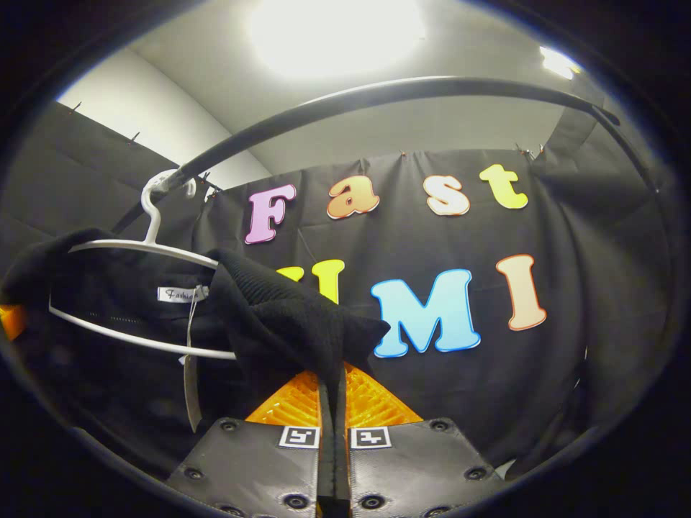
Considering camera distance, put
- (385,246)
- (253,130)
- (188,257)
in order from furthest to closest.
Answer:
(385,246), (188,257), (253,130)

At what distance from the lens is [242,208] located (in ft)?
3.606

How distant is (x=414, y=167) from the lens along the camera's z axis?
968 millimetres

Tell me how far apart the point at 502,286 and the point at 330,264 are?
62.9 cm

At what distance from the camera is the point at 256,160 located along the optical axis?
253.6cm

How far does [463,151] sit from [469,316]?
2.977 ft

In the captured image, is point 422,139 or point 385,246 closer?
point 385,246

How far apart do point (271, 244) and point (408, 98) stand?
92.3cm

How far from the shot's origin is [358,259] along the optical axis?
82.6 cm

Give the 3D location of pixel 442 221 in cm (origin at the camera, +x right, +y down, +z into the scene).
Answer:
(36.5, -15.9, 80.6)

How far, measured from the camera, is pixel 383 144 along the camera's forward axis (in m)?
2.310

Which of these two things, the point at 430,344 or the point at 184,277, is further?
the point at 430,344

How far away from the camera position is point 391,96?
108mm

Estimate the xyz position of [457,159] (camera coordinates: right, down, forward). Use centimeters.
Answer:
(54.8, -55.1, 93.0)

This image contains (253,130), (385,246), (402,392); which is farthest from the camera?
(385,246)

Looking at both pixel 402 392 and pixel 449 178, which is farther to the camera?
pixel 449 178

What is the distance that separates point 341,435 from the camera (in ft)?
0.202

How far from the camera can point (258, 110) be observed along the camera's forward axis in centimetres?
189.8

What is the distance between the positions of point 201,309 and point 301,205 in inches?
36.01

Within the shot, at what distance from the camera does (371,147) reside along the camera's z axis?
2356 mm

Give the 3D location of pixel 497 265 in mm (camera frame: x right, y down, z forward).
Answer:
(528, 20, 679)

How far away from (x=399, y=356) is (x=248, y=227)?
2.954 ft

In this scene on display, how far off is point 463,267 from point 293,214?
29.59 inches
